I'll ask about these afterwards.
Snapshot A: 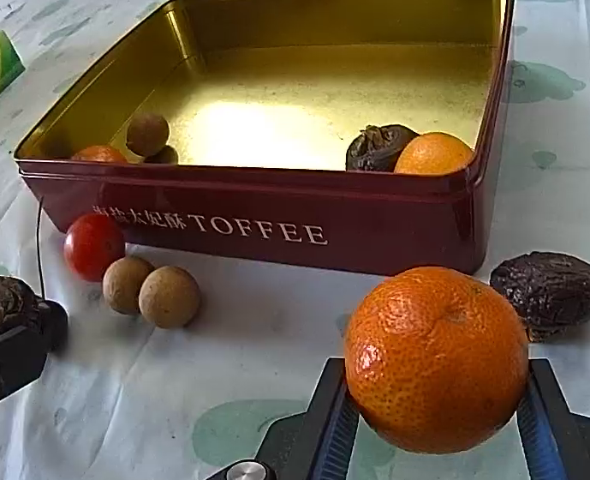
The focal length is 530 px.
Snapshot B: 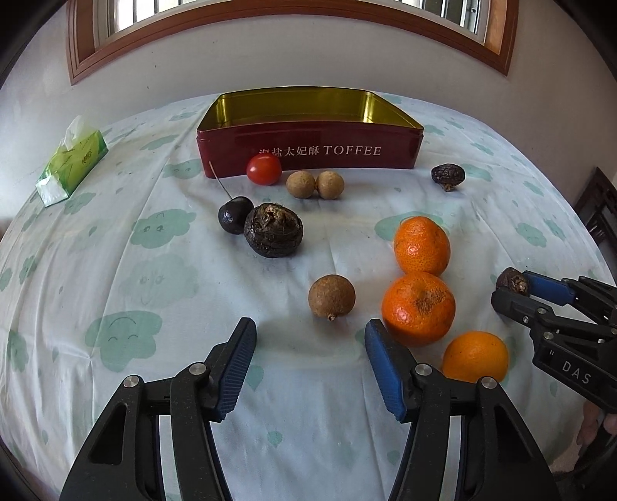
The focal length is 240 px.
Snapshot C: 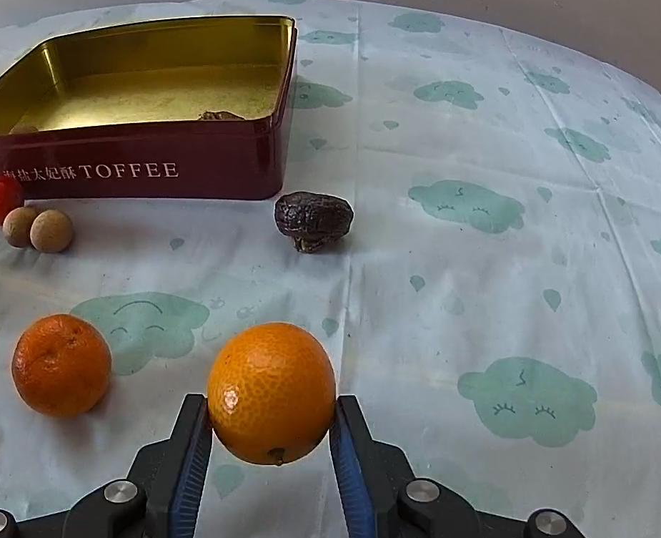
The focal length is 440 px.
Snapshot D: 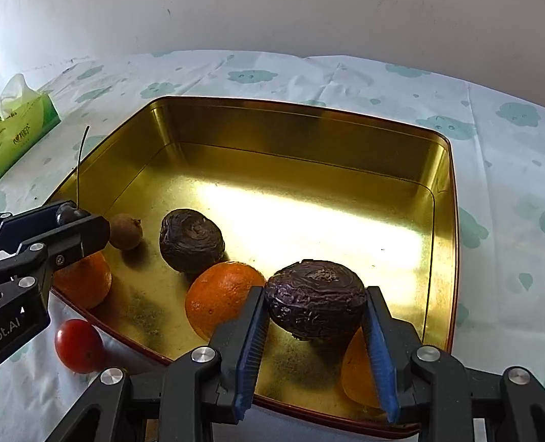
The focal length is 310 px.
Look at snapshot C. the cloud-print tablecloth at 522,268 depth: 22.6cm
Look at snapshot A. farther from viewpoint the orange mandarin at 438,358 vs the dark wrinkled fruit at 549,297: The dark wrinkled fruit
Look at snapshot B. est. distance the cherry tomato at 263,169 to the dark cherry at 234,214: 5.7cm
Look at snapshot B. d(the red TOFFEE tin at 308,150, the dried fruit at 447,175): 14.5cm
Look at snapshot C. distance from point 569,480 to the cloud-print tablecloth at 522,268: 11.4cm
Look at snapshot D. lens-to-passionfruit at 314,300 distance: 10.2cm
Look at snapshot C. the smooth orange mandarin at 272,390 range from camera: 10.2cm
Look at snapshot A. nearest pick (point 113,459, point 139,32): Point 113,459
